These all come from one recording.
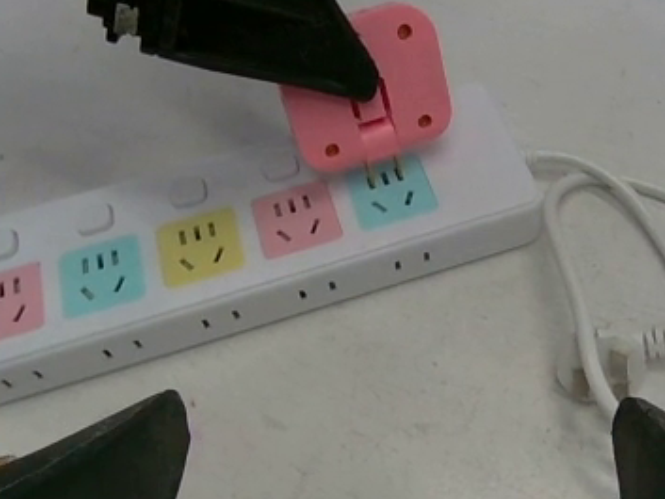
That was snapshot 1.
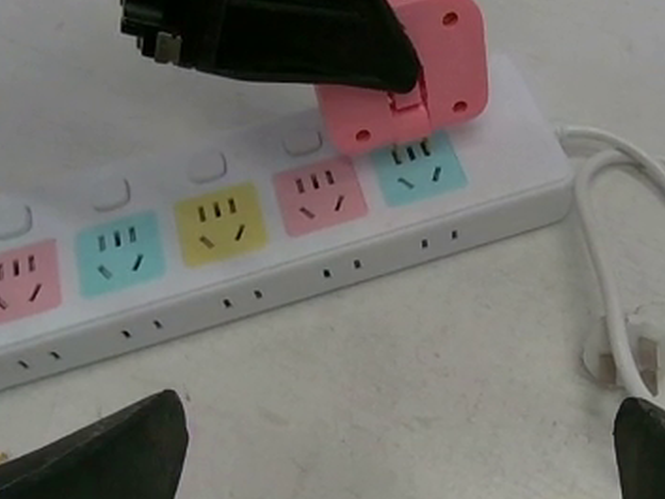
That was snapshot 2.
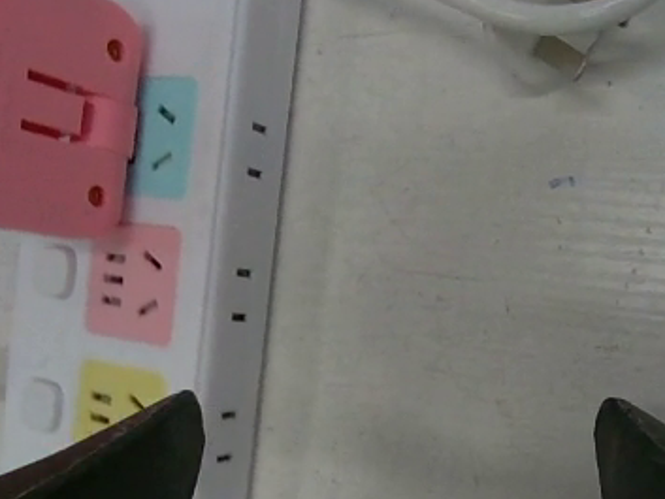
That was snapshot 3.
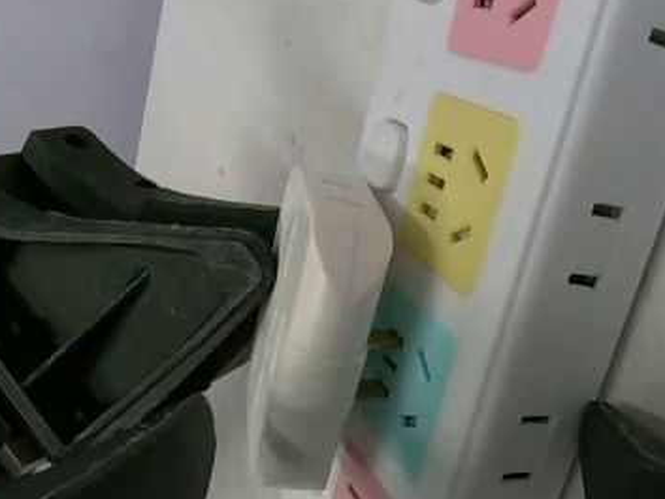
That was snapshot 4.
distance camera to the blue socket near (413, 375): 0.15 metres
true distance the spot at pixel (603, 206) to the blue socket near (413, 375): 0.05 metres
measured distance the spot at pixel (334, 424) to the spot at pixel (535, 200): 0.06 metres
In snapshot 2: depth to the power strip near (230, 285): 0.30 metres
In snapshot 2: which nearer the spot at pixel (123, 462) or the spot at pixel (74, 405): the spot at pixel (123, 462)
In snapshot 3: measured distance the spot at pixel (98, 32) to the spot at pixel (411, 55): 0.08 metres
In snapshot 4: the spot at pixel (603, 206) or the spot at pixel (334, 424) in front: the spot at pixel (603, 206)
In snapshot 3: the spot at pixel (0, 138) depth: 0.19 metres
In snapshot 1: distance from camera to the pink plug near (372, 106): 0.30 metres
